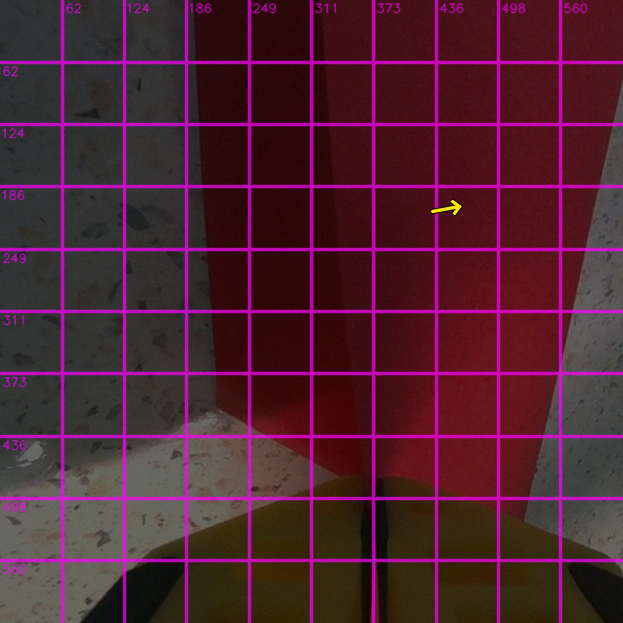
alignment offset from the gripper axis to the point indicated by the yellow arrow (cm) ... 1.6 to the right and 4.1 up
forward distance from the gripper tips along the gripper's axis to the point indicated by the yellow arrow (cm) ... 3.7
